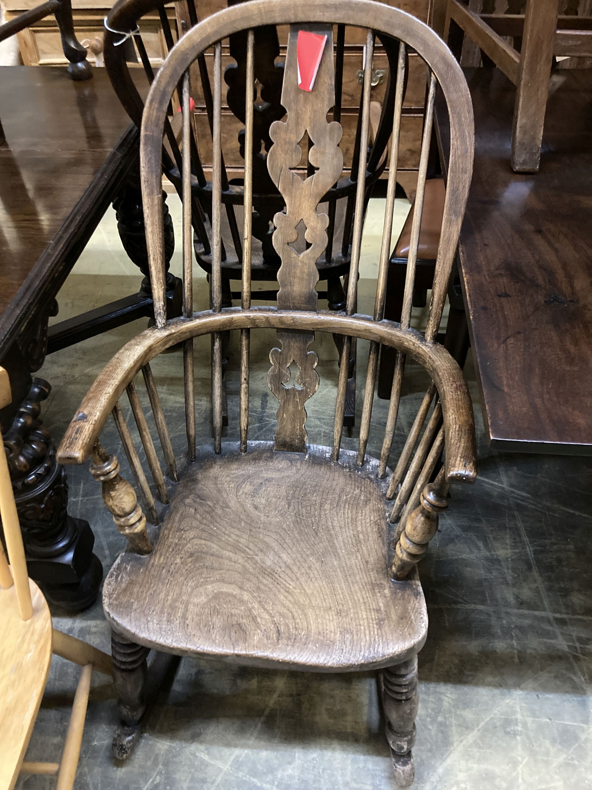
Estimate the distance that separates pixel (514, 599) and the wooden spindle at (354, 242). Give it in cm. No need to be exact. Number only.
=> 78
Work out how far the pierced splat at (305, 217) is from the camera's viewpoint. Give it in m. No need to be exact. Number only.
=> 1.26
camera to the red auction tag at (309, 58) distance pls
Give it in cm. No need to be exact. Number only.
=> 119
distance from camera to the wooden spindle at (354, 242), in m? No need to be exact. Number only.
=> 1.24
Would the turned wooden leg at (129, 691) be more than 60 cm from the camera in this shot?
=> Yep.
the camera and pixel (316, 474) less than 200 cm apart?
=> Yep.
